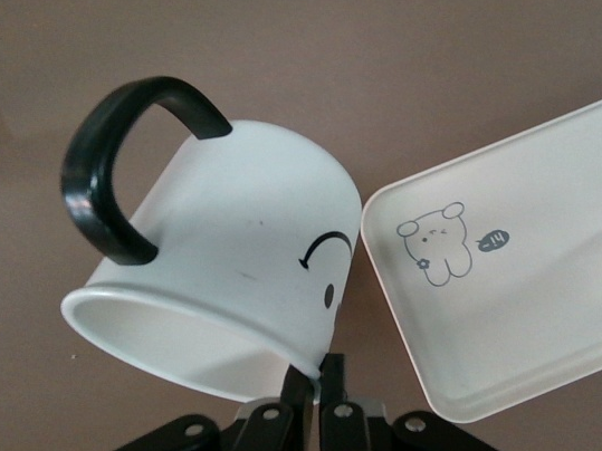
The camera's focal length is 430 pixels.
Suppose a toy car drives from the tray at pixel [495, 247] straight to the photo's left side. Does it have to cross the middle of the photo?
Yes.
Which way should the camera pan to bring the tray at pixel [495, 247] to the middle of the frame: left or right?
Right.
